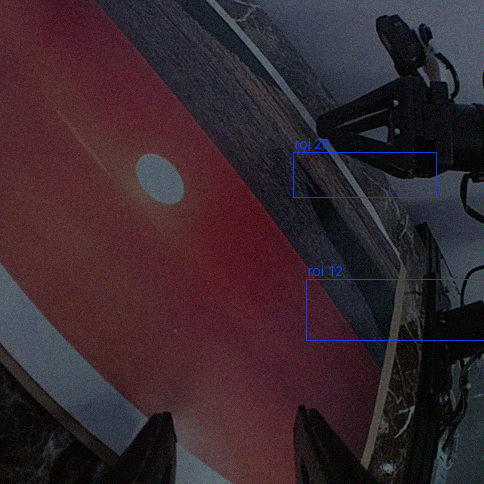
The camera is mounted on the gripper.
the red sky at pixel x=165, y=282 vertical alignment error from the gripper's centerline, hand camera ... 18 mm up
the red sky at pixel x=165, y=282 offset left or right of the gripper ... 27 mm left
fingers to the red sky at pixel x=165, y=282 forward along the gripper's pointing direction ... 54 mm
